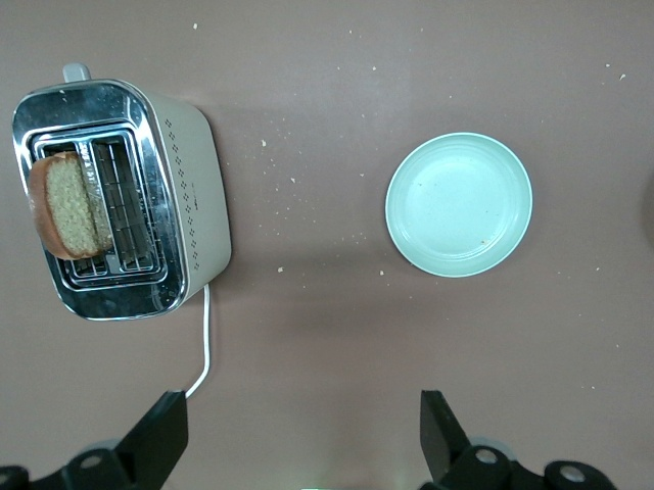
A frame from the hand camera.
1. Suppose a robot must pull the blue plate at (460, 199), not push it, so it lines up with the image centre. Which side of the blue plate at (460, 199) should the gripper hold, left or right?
Left.
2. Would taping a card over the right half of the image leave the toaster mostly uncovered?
Yes.
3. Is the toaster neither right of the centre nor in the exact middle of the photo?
Yes.
